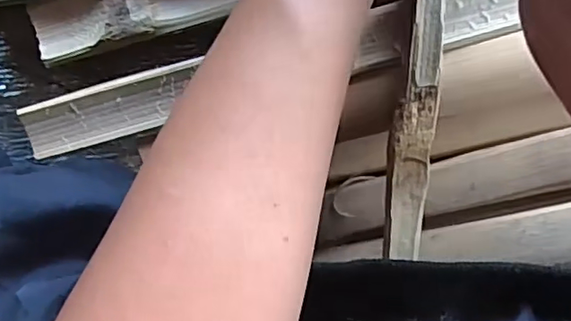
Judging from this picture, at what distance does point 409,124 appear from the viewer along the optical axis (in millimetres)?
285

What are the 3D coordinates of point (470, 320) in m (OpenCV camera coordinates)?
(0.087, 0.079, 0.304)

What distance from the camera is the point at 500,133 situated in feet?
1.04

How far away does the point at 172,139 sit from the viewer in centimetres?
20.0

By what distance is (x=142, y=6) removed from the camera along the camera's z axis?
27.6 cm

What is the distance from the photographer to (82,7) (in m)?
0.28

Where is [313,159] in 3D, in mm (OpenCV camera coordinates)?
(8, -1, 200)

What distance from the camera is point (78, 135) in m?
0.28

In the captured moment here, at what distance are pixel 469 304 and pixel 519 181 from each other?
68mm

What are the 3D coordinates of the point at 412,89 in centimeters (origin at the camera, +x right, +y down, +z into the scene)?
(5.6, -3.3, 28.1)

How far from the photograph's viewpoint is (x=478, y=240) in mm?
340

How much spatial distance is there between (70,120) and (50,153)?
0.072 feet

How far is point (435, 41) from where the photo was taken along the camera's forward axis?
0.28m

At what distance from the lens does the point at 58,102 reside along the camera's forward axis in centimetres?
26.5
